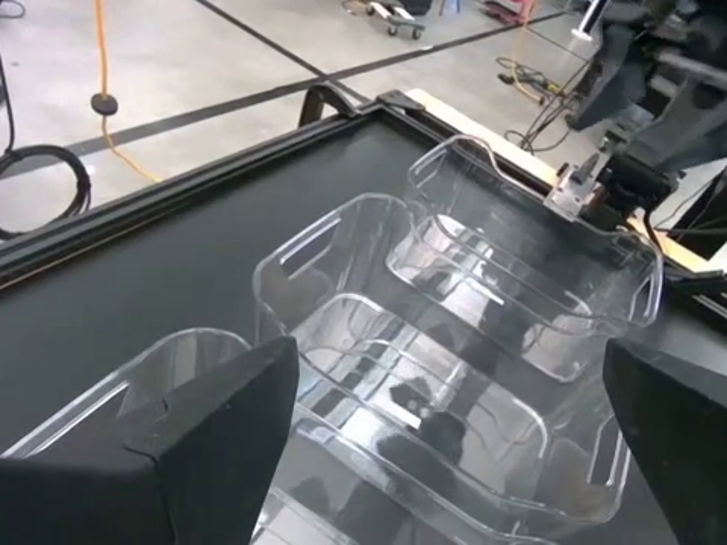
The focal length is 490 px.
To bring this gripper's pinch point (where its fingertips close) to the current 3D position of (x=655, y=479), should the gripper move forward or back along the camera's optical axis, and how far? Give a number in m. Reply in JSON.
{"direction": "back", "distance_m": 0.024}

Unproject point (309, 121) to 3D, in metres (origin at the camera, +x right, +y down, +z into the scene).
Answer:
(-0.078, -0.225, 0.748)

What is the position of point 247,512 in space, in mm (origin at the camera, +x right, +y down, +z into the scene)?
(-19, 41, 84)

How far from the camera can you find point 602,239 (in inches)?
26.23

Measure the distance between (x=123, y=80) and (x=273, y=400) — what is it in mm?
2721

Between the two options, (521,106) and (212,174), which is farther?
(521,106)

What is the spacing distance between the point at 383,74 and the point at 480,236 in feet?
9.852

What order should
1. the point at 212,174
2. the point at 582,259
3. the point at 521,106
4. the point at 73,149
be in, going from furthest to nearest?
1. the point at 521,106
2. the point at 73,149
3. the point at 582,259
4. the point at 212,174

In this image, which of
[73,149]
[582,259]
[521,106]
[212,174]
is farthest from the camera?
[521,106]

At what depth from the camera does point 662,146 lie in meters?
0.298

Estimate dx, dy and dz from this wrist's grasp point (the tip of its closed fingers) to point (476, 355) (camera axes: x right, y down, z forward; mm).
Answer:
(86, 58, 347)

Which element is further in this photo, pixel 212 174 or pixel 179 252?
pixel 212 174

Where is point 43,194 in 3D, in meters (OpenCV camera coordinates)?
(-0.982, -0.240, 1.610)

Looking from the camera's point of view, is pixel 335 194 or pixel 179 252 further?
pixel 335 194

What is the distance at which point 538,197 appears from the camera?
0.657 m

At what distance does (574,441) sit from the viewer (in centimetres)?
36.1

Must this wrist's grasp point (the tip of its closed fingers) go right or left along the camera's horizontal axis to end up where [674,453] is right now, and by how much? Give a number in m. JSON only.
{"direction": "right", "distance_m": 0.031}

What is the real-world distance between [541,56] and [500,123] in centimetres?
175.1

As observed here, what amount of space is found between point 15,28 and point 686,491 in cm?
308.6

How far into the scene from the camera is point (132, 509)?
0.057 m

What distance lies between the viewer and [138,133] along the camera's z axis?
6.997ft

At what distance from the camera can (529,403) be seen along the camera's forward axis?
0.427 metres

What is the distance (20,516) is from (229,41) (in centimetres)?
342.7

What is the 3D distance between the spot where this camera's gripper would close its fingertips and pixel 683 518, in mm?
50

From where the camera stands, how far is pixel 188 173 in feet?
1.710

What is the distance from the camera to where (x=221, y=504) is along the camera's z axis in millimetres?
76

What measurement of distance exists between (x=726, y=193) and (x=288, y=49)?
286.2cm
